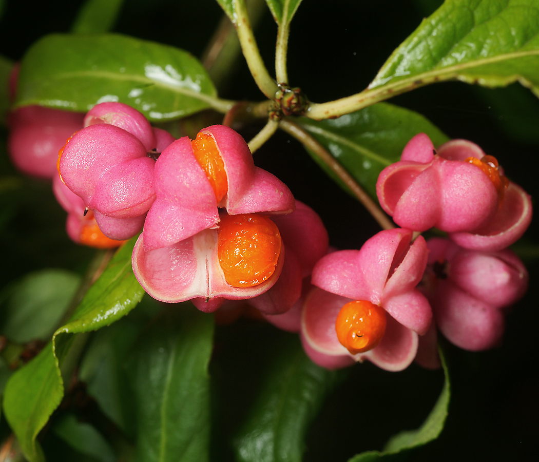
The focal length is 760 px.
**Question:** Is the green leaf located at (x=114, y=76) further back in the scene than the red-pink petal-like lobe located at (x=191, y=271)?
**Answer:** yes

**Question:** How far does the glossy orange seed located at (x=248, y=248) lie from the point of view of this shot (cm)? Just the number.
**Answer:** 6.2

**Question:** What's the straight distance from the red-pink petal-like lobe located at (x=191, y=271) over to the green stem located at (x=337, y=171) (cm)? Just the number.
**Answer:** 2.0

